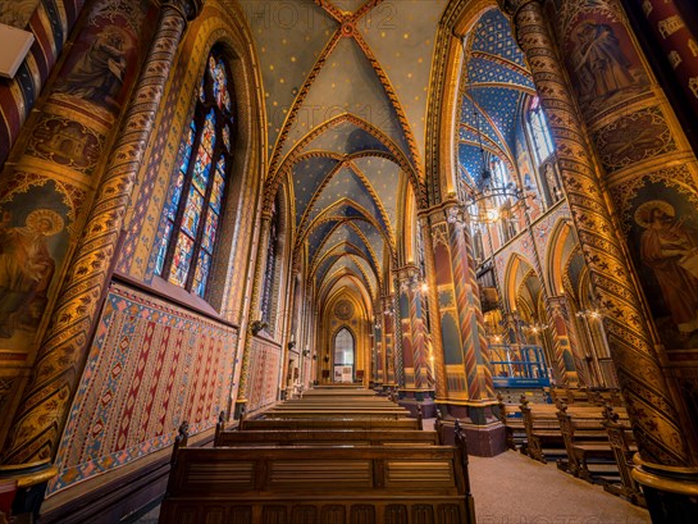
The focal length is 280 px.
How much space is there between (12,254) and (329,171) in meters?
10.4

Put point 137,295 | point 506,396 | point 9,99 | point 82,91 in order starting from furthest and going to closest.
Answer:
point 506,396
point 137,295
point 82,91
point 9,99

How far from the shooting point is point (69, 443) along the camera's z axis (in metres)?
2.37

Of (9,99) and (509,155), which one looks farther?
(509,155)

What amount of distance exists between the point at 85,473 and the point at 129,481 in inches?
19.3

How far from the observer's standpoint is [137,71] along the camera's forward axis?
3.04 meters

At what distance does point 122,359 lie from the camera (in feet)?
9.71

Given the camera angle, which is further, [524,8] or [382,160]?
[382,160]

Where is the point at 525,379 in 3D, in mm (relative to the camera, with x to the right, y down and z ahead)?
(6362, 4248, 10211)

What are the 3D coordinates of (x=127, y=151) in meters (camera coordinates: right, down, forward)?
(-2.04, -1.01, 2.57)

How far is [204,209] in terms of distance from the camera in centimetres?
553

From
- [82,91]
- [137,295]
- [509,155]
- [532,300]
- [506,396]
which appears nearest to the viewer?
[82,91]

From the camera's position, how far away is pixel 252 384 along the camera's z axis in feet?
24.2

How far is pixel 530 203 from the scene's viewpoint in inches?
563

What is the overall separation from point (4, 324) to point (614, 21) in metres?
5.74

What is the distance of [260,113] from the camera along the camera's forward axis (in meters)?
7.59

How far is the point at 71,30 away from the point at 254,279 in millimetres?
5250

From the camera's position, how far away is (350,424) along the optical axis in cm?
398

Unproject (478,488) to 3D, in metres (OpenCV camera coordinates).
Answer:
(1.67, 2.93, 3.65)

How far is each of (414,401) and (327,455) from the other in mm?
9213

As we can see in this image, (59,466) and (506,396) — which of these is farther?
(506,396)

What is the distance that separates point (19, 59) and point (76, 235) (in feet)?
4.29

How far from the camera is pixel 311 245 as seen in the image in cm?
1600
